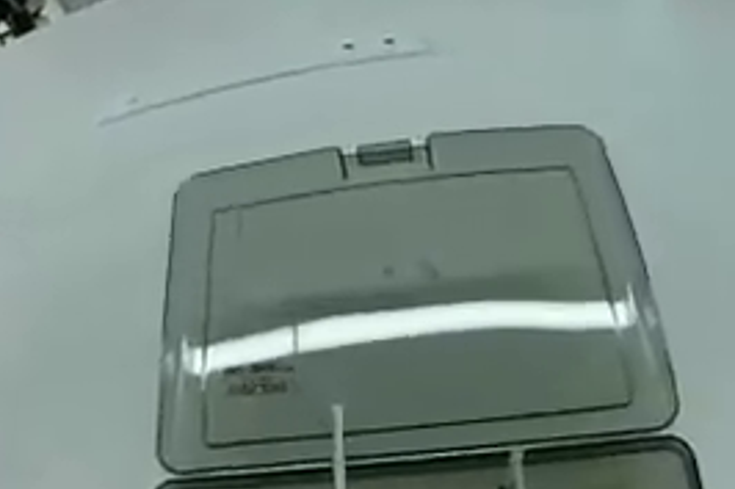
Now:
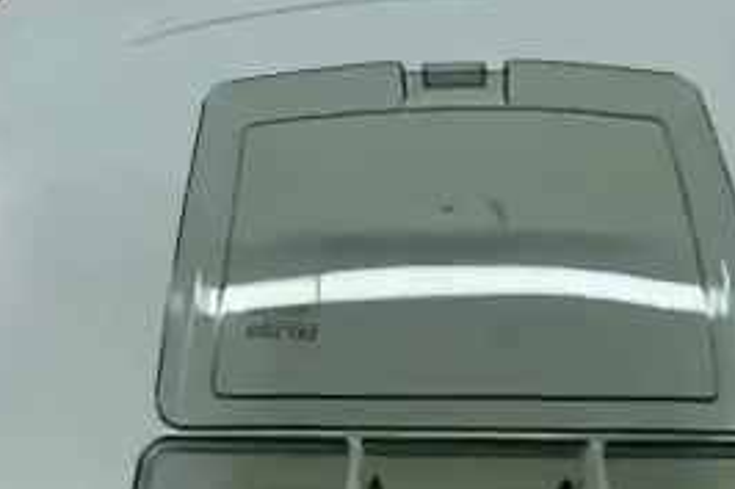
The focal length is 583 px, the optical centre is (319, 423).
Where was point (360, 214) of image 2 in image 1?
[315, 281]
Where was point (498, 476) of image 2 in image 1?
[446, 487]
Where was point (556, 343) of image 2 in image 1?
[486, 373]
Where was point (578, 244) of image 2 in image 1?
[500, 287]
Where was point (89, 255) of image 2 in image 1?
[81, 331]
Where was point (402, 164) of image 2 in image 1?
[346, 235]
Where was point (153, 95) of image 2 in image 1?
[124, 176]
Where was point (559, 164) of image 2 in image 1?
[479, 219]
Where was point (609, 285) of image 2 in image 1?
[528, 319]
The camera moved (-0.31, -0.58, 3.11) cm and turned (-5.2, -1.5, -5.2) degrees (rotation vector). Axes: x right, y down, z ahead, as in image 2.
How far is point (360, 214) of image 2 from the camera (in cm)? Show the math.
Same point in image 1: (315, 281)
Lens distortion: too large to triangulate
Estimated depth ≈ 15.9 cm
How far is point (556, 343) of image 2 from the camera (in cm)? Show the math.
Same point in image 1: (486, 373)
Lens distortion: too large to triangulate
Estimated depth ≈ 14.1 cm
